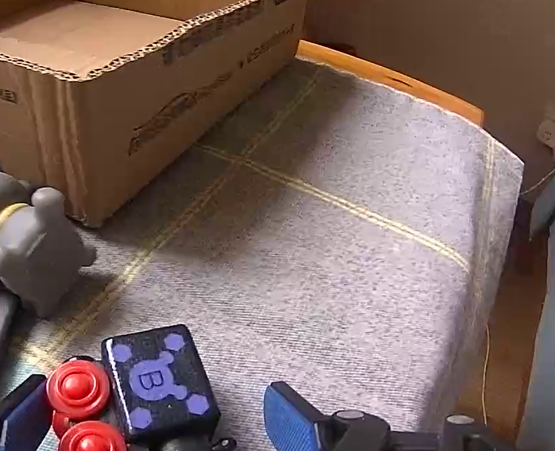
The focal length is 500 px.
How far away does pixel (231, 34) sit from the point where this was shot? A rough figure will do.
~10 in
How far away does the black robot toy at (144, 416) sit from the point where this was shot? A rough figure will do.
~5 in
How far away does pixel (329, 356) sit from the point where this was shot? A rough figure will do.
~8 in
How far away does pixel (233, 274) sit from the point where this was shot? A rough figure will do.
~8 in
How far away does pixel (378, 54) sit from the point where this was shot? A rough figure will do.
~47 in
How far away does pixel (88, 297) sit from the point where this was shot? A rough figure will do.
~8 in
